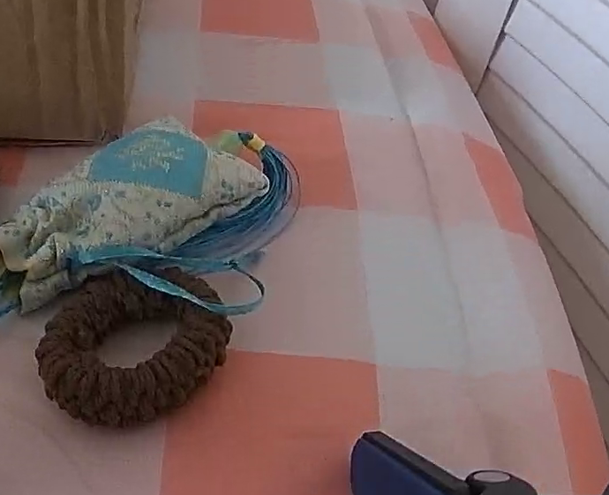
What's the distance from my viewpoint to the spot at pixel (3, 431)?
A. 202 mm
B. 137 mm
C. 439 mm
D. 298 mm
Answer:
B
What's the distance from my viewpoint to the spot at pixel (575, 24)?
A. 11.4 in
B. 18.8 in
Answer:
A
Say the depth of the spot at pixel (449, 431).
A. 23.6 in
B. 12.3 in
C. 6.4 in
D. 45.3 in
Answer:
C
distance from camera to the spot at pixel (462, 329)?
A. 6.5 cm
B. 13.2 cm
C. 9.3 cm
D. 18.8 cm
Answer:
D
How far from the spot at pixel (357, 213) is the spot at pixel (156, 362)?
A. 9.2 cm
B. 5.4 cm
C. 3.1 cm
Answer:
A
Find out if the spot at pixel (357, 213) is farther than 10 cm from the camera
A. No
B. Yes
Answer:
B
